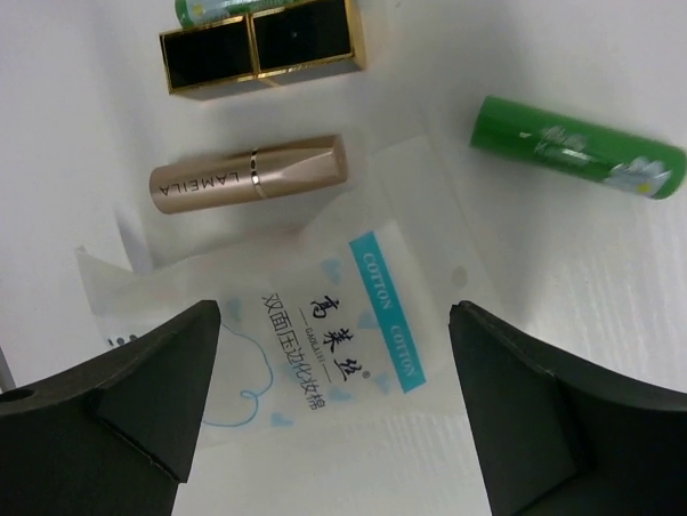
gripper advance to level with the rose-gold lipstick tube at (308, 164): 5.0 cm
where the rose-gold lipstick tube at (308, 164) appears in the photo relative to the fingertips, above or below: above
